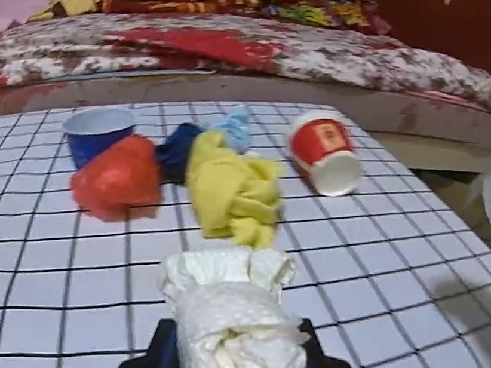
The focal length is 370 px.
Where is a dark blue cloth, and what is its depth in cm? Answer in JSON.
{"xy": [175, 149], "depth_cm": 32.8}
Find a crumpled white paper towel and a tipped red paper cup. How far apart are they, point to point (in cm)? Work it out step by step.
Crumpled white paper towel: at (244, 346), depth: about 9.4 cm
Tipped red paper cup: at (325, 152), depth: about 34.7 cm
Gap across the image: about 14.1 cm
Depth gap = 34.7 - 9.4 = 25.3 cm
Total distance = sqrt(gap across the image^2 + depth gap^2) = sqrt(14.1^2 + 25.3^2) = 29.0 cm
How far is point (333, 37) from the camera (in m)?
0.944
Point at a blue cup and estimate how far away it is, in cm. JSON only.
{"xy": [98, 134], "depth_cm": 33.2}
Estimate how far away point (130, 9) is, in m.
1.144
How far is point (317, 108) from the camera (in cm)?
59.8
